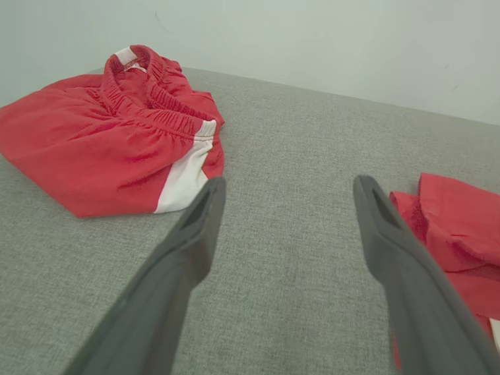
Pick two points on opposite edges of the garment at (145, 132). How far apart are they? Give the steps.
Actual span ≈ 15.7 cm
Endpoints: (37, 184), (213, 100)
Span in pixels = sqrt((213 - 37)^2 + (184 - 100)^2) = 195 px
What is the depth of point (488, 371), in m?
0.05
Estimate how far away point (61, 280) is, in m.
0.18
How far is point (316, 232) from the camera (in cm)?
22.4
